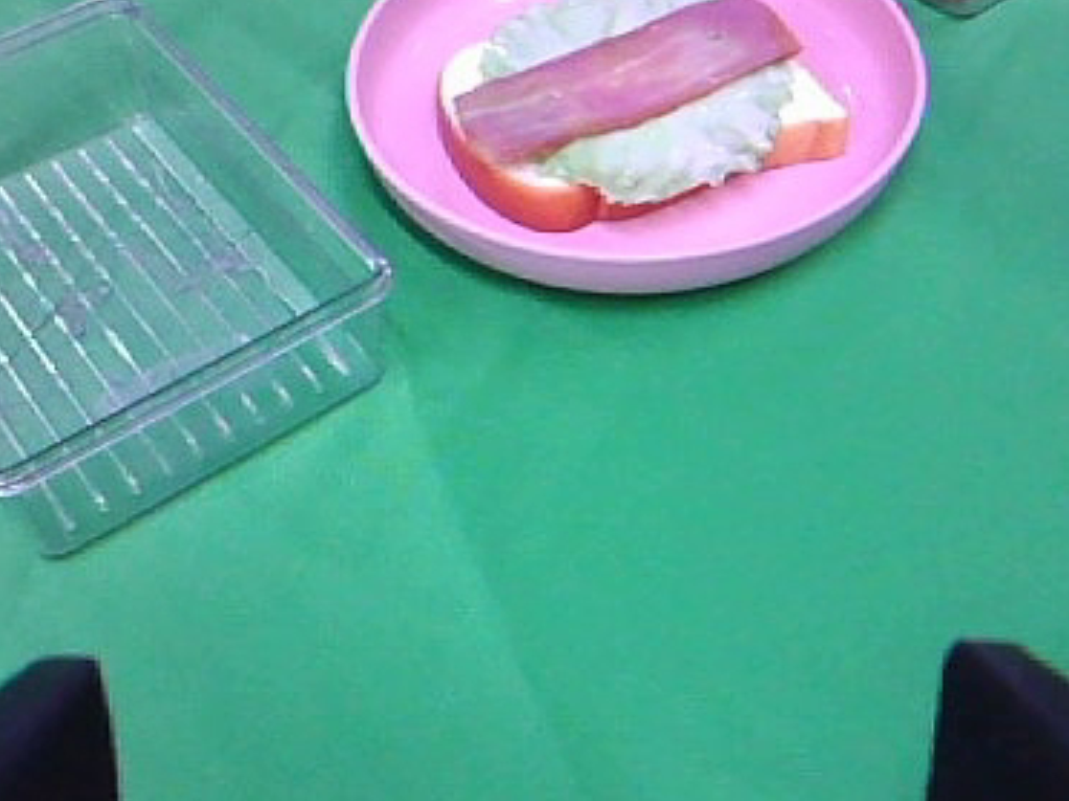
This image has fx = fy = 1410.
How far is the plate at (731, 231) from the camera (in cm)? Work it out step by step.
Physical size ≈ 20.7 cm
Opposite edges: (349, 94), (923, 94)
Size in pixels = 923 − 349 = 574 px
Distance = focal length × physical size ÷ size in pixels = 1410 × 20.7 ÷ 574 = 50.8 cm
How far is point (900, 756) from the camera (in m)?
0.379
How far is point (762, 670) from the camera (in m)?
0.395
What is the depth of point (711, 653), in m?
0.400
